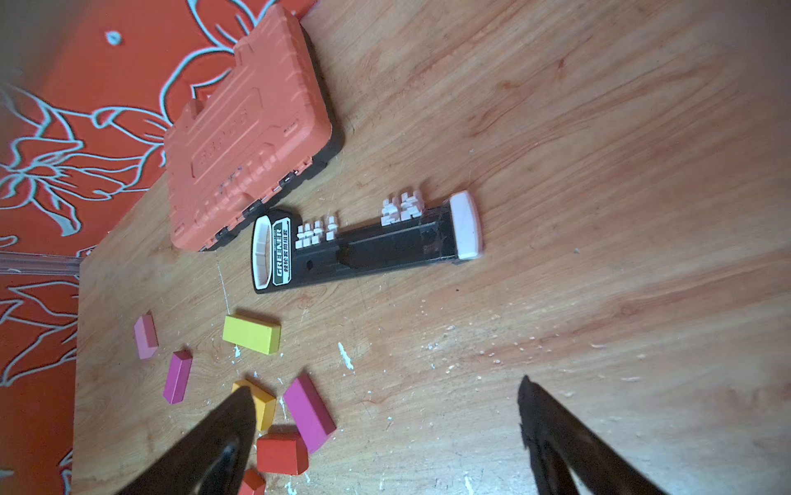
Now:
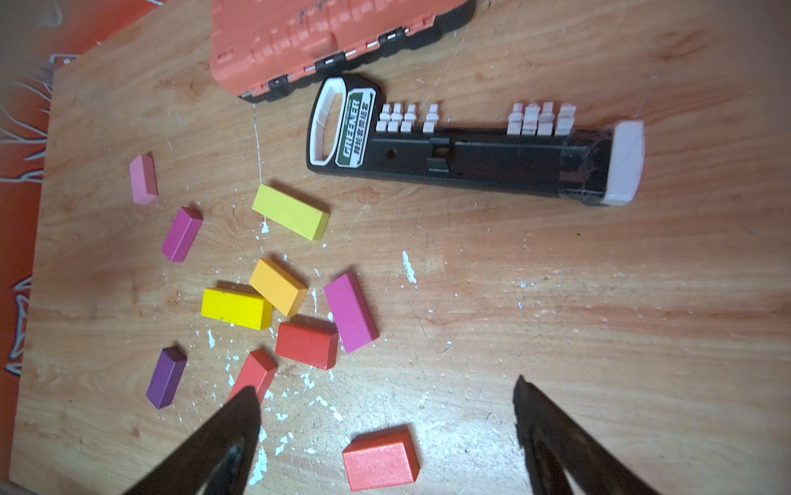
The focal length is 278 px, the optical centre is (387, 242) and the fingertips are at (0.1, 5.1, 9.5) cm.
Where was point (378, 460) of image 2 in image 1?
out of view
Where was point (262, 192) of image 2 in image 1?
[227, 322]
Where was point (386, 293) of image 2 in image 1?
[334, 385]
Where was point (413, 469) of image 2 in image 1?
out of view
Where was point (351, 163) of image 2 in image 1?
[284, 280]
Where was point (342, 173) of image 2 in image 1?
[282, 288]
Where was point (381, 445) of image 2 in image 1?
out of view
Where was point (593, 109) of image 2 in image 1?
[439, 187]
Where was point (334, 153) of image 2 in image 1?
[271, 275]
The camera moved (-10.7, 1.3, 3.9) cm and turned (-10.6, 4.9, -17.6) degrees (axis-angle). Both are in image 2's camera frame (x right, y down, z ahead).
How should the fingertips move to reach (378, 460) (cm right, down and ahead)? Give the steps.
In image 1: out of view, so can't triangulate
Estimated depth ~ 22.3 cm
Right of the camera ~ -0.7 cm
Down from the camera ~ 16.4 cm
Offset = (right, down, depth) - fingertips = (-0.7, 16.4, 22.3) - (0.1, 5.1, 9.5) = (-0.8, 11.3, 12.8) cm
Is that point where the fingertips would close? no
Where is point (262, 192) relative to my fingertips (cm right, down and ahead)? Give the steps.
In image 1: (227, 322)
Lens distortion: small
Without the rotation = (227, 322) rotated by (10.6, -4.9, 17.6) degrees = (188, 215)
Parallax in x = 188 - 262 = -74 px
Pixels from centre = 188 - 387 = -199 px
Depth = (focal length * move right - pixels from centre * move ahead) / parallax = (278 * (-10.7) - (-199) * 3.9) / (-74) = (-2974.6 - (-776.1)) / (-74) = -2198.5 / (-74) = 29.7 cm
Right of the camera ~ -13.3 cm
Down from the camera ~ -4.9 cm
Offset = (right, down, depth) - fingertips = (-13.3, -4.9, 29.7) - (0.1, 5.1, 9.5) = (-13.4, -10.0, 20.2) cm
Is that point where the fingertips would close? no
